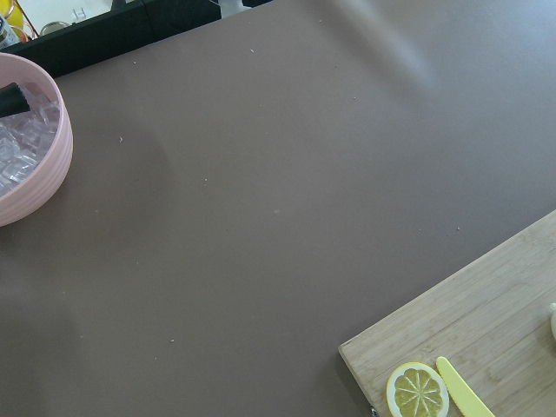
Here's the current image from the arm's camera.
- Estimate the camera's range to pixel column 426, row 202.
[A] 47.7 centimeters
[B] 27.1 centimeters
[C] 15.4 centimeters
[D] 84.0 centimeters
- [A]
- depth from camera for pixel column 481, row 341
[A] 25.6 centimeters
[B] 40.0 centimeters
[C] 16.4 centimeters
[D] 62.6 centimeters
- [B]
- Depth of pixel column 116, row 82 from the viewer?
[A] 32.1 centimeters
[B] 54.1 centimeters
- [B]
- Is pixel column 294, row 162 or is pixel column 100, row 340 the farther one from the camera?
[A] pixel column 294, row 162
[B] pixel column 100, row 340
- [A]
